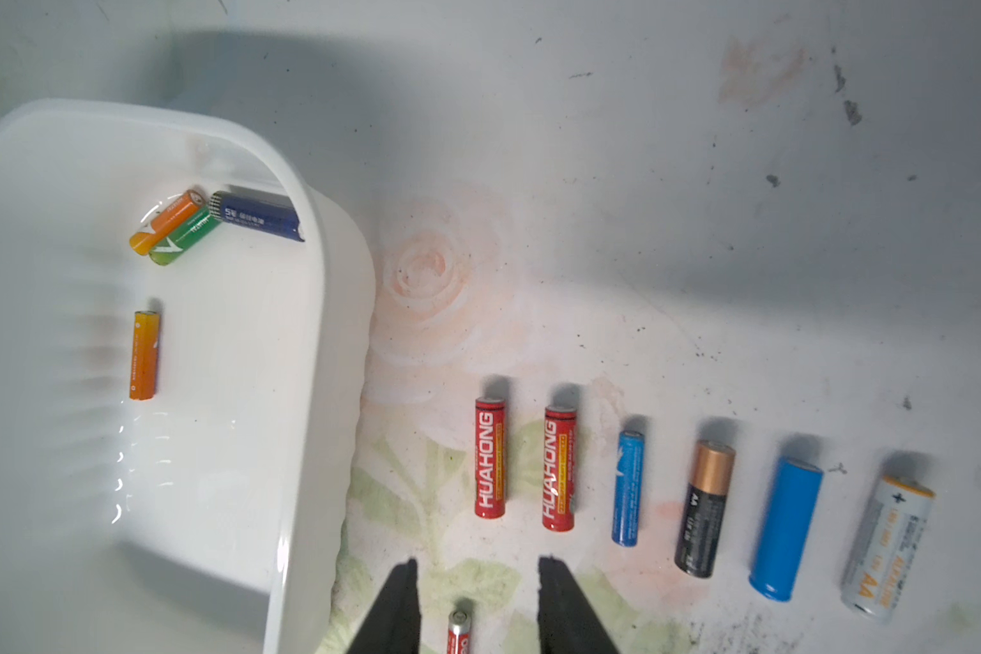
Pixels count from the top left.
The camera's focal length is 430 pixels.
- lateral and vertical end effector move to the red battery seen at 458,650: Left: 0.1 in, down: 4.8 in.
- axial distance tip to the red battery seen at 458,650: 2.0 in.
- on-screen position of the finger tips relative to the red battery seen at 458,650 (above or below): Above.
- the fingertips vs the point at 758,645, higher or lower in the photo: Higher.
